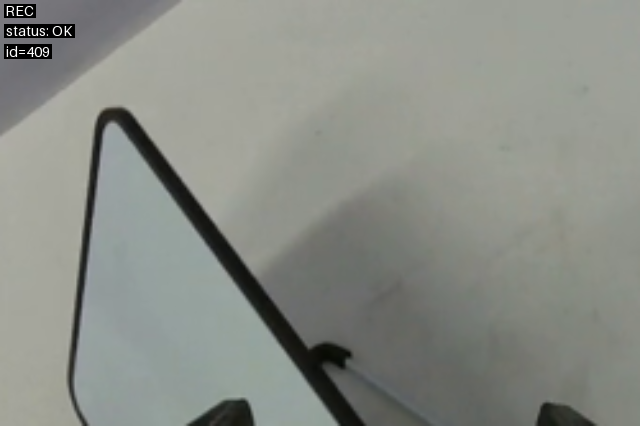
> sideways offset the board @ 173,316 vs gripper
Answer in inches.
Left: 3.5 in.
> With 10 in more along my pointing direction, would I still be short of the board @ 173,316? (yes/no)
No.
